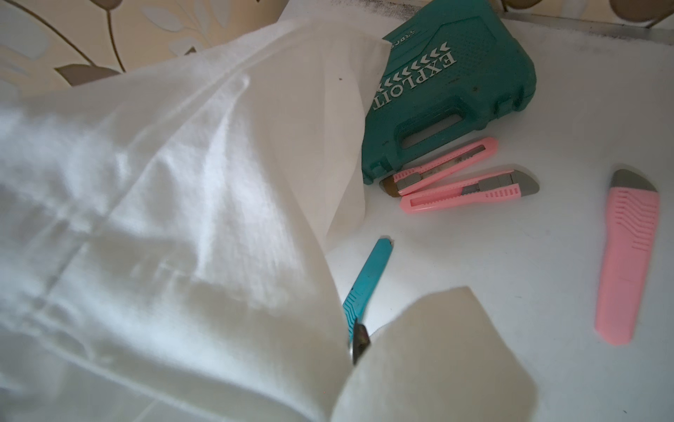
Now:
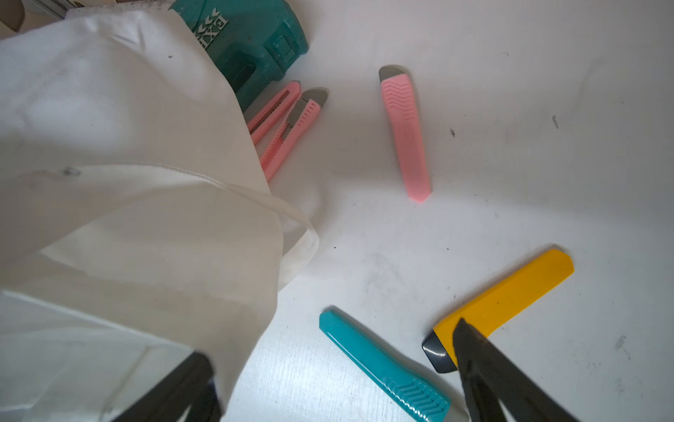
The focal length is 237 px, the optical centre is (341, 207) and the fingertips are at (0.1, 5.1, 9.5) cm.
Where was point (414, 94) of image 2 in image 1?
[656, 221]
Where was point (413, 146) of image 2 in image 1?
[631, 282]
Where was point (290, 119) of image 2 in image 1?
[482, 183]
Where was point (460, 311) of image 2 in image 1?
out of view
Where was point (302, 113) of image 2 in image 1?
[498, 189]
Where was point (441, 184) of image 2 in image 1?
[647, 336]
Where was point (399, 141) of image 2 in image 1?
[612, 268]
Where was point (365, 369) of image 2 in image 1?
out of view
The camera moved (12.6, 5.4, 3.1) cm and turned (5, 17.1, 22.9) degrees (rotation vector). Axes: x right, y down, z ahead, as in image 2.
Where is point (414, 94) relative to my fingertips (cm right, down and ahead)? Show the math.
Match in image 1: (656, 221)
Lens distortion: small
Corrected for the turn = (656, 221) rotated by (-5, -17.1, -22.9) degrees = (502, 155)
Shift in x = 502 − 414 = 88 px
Pixels from centre = 502 − 341 = 161 px
Depth = (focal length × move right − pixels from centre × move ahead) ÷ shift = (237 × 12.6 − 161 × 3.1) ÷ 88 = (2986.2 − 499.1) ÷ 88 = 2487.1 ÷ 88 = 28.3 cm
Right of the camera ≈ 8.7 cm
Down from the camera ≈ -12.6 cm
Offset = (right, down, depth) − fingertips = (8.7, -12.6, 28.3) − (0.1, 5.1, 9.5) = (8.6, -17.7, 18.8) cm
Between the fingers? no
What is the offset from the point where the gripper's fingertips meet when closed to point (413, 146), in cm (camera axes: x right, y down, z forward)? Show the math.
Match in image 1: (631, 282)
Lens distortion: small
Corrected for the turn = (631, 282) rotated by (-5, -17.1, -22.9) degrees = (509, 203)
Shift in x = 509 − 413 = 96 px
Pixels from centre = 509 − 341 = 168 px
Depth = (focal length × move right − pixels from centre × move ahead) ÷ shift = (237 × 12.6 − 168 × 3.1) ÷ 96 = (2986.2 − 520.8) ÷ 96 = 2465.4 ÷ 96 = 25.7 cm
Right of the camera ≈ 7.8 cm
Down from the camera ≈ -6.2 cm
Offset = (right, down, depth) − fingertips = (7.8, -6.2, 25.7) − (0.1, 5.1, 9.5) = (7.7, -11.3, 16.2) cm
Between the fingers? no
